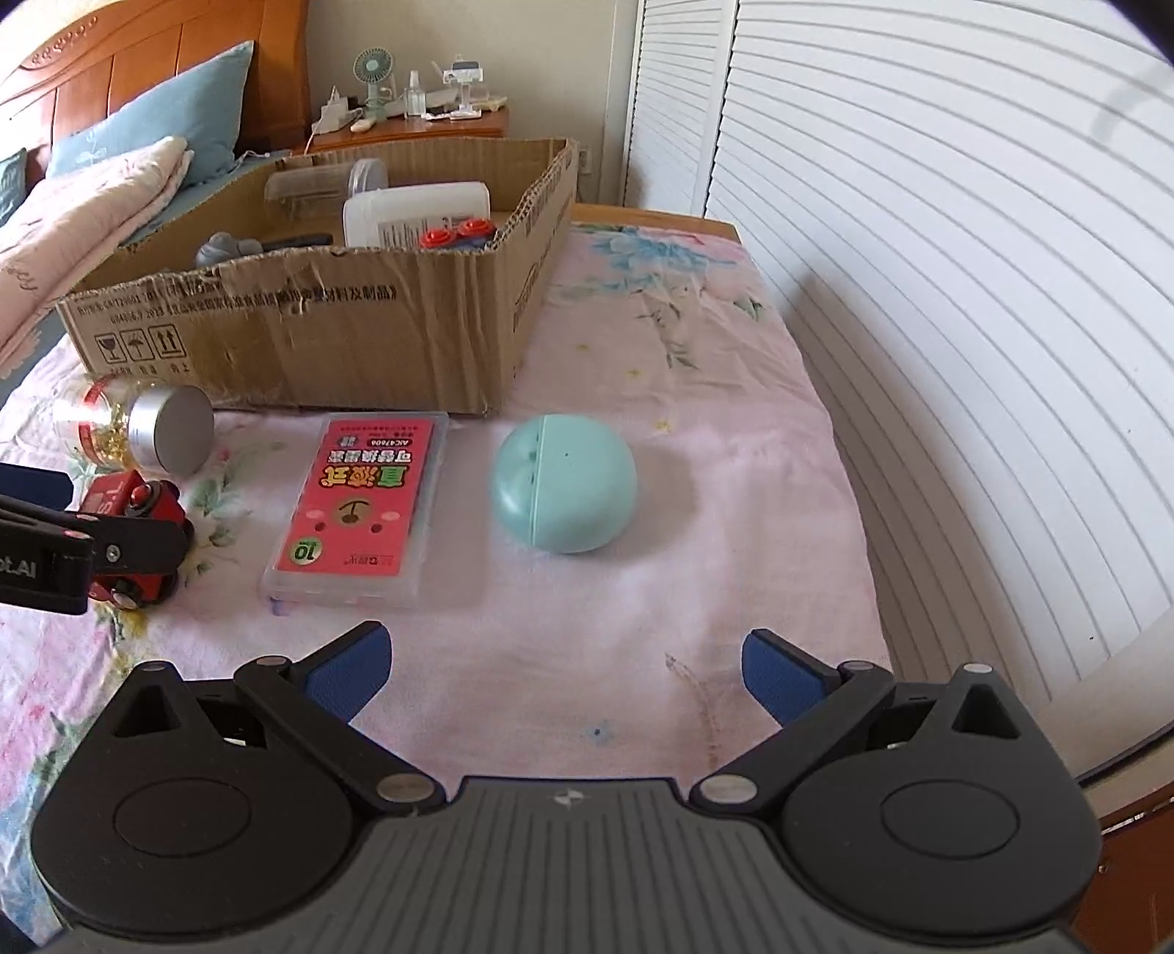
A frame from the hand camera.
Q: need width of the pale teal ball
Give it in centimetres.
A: ~5.2 centimetres
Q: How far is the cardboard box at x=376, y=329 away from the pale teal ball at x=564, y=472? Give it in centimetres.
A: ~9.1 centimetres
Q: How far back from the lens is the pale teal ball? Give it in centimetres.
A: ~18.3 centimetres
